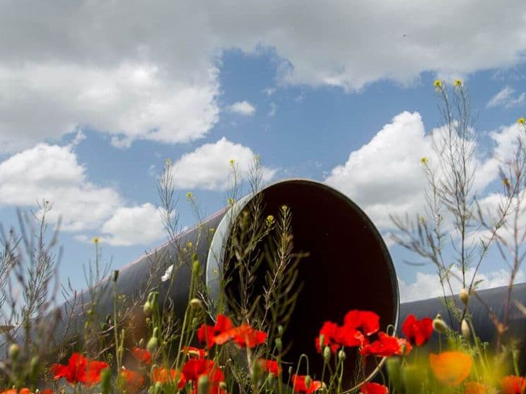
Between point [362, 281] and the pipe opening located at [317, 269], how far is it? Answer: 0.42 metres.
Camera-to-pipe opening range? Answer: 5.31 metres.
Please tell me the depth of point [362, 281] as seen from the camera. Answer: 5.00 metres.
